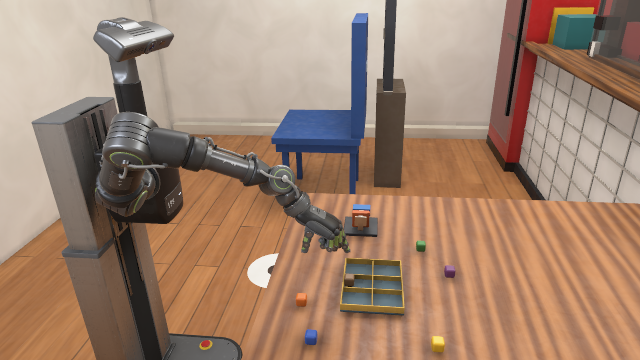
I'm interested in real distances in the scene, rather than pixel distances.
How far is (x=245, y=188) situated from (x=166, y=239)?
31.51 inches

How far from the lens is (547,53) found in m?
2.75

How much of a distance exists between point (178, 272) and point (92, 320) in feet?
3.93

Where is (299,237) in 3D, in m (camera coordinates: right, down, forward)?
(-0.062, 0.175, 1.380)

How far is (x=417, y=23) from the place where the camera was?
403.0cm

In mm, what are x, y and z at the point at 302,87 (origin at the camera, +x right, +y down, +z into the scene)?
(-170, -896, 4397)

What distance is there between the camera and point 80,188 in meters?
1.14

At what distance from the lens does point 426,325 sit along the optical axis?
1030 millimetres

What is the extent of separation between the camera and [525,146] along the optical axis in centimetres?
343.1

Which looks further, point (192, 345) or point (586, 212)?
point (192, 345)

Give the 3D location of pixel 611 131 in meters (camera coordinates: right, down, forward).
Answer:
(1.408, -0.234, 2.191)

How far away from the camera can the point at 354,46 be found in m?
2.58

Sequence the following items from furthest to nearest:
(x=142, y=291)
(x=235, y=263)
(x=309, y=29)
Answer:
(x=309, y=29)
(x=235, y=263)
(x=142, y=291)

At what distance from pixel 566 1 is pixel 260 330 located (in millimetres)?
3119

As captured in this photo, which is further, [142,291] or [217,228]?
[217,228]

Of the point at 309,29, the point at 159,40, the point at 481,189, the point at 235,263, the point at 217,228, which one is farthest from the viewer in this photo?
the point at 309,29

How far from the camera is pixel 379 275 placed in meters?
1.17

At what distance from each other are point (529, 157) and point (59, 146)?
311.6 centimetres

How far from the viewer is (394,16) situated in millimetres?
2898

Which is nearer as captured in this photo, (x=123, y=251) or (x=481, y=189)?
(x=123, y=251)

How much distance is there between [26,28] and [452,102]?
11.168ft

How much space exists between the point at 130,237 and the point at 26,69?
203.4cm

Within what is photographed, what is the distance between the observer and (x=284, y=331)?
1.02 meters
